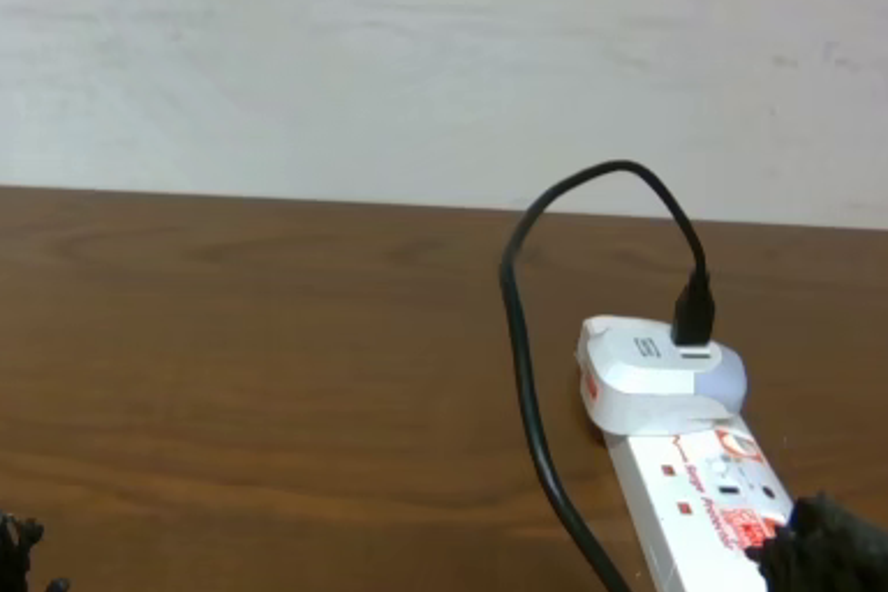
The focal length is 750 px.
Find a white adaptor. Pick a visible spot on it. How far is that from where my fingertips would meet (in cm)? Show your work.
Where the fingertips would meet: at (382, 582), depth ≈ 9.5 cm
White adaptor: at (660, 389), depth ≈ 33.1 cm
Forward = object depth − fingertip depth = 33.1 − 9.5 = 23.6 cm
Right of the fingertips ≈ 12.2 cm
Down from the fingertips ≈ 0.2 cm
Distance = √(forward² + right² + down²) = √(23.6² + 12.2² + 0.2²) = 26.6 cm
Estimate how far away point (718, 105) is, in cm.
57.7
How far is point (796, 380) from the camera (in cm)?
43.0
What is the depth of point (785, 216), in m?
0.623
